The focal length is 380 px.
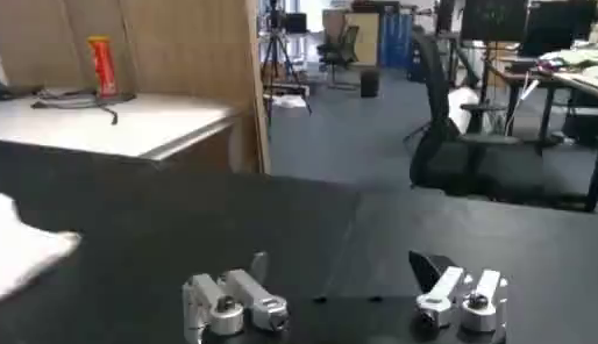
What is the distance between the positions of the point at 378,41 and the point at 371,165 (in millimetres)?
4366

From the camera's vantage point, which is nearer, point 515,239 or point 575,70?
point 515,239

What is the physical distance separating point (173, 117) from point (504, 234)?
0.977 meters

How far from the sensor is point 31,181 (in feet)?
2.311

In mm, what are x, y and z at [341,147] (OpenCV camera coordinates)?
(395, -230, 3482)

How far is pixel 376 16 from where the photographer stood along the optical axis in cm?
650.6

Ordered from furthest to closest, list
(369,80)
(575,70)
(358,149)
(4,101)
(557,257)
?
(369,80) → (358,149) → (575,70) → (4,101) → (557,257)

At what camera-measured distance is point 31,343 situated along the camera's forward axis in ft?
1.158

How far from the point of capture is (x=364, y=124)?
4121 millimetres

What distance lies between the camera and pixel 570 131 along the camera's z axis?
3.212 metres

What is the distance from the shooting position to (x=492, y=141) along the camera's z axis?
1375mm

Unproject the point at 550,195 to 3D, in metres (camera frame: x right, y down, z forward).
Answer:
(1.605, 0.152, 2.307)

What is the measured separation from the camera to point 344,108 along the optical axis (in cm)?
480.1

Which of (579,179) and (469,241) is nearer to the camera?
(469,241)

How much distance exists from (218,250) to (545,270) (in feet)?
1.262

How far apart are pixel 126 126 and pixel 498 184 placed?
1350 millimetres

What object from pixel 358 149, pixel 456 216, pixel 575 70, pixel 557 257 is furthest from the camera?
pixel 358 149

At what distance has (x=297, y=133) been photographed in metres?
3.903

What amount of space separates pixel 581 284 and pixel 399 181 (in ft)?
7.832

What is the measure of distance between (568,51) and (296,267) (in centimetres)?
219.3

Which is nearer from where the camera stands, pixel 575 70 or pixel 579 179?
pixel 575 70

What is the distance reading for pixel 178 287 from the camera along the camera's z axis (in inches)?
16.38

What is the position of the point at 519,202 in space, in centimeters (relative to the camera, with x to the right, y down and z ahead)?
(90.1, 12.6, 149.1)
